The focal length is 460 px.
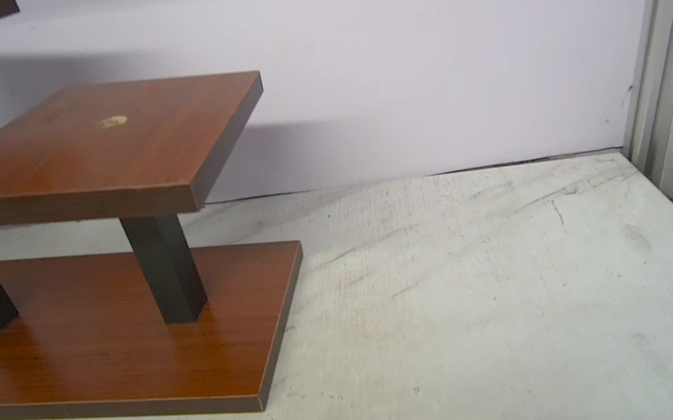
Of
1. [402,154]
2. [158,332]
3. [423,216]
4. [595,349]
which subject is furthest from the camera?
[402,154]

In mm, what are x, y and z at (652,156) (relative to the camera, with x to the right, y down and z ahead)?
(360, -57, 492)

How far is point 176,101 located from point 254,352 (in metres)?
0.171

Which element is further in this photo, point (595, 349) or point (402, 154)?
point (402, 154)

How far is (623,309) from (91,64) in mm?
520

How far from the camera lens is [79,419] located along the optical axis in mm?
333

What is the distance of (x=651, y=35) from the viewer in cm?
44.9

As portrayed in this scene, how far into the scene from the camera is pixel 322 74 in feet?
1.566

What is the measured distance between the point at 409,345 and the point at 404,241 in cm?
11.9

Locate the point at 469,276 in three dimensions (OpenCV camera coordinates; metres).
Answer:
(0.114, 0.052, 0.384)

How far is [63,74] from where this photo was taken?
18.90 inches

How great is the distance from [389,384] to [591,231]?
0.772ft

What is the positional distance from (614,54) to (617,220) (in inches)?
6.96

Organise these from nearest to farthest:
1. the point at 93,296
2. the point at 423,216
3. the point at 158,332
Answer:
the point at 158,332, the point at 93,296, the point at 423,216

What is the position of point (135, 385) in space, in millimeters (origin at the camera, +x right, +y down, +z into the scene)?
(-136, 111, 332)

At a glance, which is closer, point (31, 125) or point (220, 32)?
point (31, 125)

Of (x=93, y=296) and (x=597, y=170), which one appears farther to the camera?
(x=597, y=170)

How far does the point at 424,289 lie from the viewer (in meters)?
0.381

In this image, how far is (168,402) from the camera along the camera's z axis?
318 millimetres

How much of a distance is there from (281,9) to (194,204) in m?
0.277

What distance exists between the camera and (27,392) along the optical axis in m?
0.342

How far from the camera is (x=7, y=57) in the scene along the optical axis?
1.554 feet

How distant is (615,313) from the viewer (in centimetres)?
32.5
